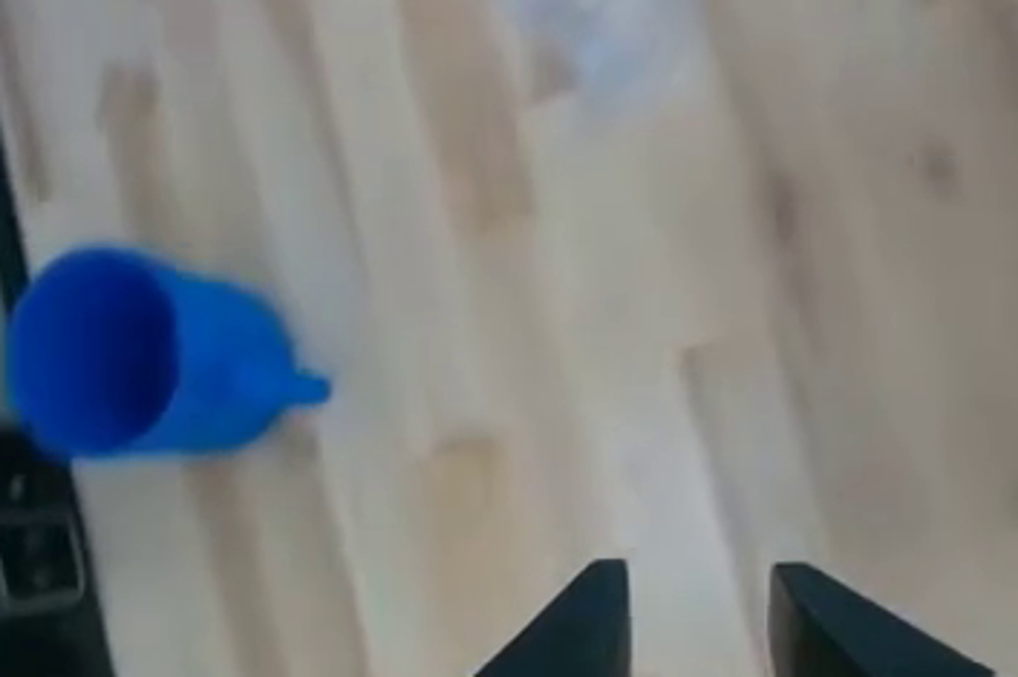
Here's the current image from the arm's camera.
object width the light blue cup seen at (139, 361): 7.6 cm
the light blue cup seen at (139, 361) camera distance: 44.3 cm
